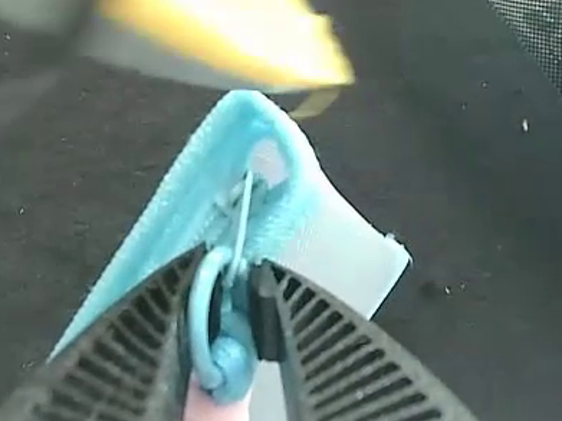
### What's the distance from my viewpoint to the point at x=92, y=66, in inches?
14.1in.

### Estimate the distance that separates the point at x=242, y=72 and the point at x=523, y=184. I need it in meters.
0.193m.

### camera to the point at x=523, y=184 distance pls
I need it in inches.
16.4in.

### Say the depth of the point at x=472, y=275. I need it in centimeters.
37.8cm.

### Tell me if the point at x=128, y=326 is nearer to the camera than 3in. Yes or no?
No.

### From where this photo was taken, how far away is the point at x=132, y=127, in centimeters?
35.0cm.

